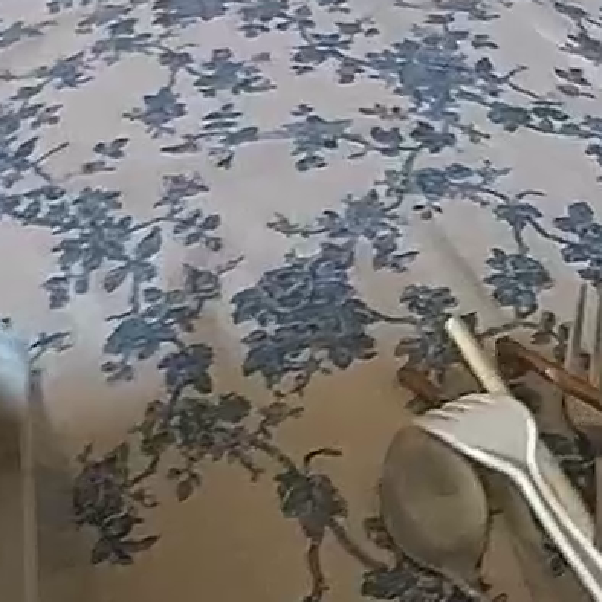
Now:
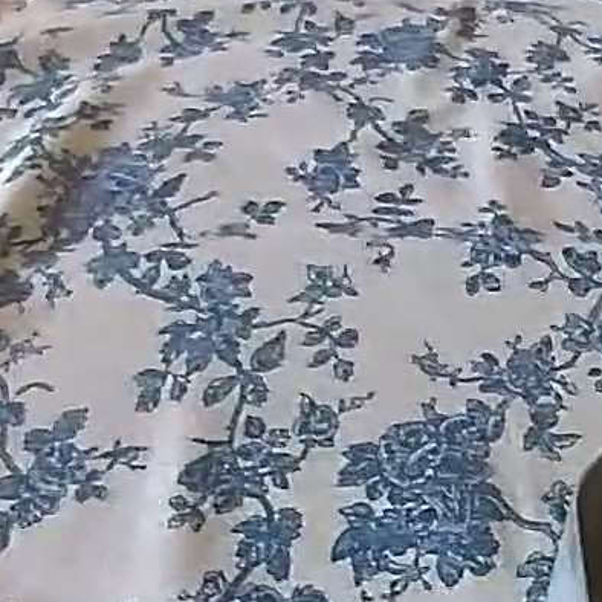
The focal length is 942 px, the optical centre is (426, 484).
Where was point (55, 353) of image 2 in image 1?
out of view
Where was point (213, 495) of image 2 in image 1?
out of view
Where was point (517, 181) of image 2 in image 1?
out of view
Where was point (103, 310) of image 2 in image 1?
out of view
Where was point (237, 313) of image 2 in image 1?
out of view
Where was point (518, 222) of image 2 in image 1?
out of view
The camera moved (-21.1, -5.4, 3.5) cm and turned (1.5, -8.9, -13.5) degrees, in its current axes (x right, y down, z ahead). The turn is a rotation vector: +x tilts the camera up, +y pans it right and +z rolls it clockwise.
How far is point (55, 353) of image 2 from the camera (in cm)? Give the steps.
Same point in image 1: out of view, so can't triangulate
Depth by eye ≈ 30.4 cm
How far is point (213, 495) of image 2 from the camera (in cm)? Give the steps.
Same point in image 1: out of view, so can't triangulate
Depth by eye ≈ 26.9 cm
